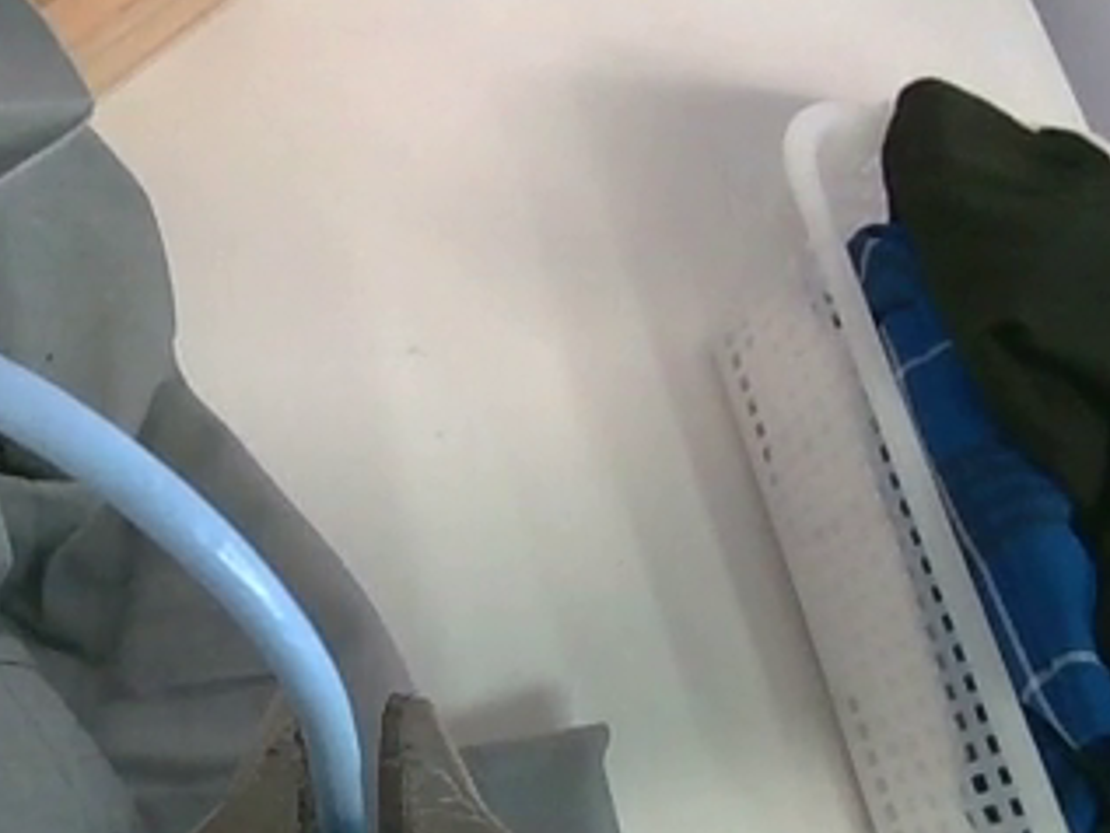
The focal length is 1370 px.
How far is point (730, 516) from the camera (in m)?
0.553
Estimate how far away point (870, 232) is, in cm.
49.6
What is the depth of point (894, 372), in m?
0.465
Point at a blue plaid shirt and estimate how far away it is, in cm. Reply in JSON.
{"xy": [1034, 572], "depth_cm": 41.7}
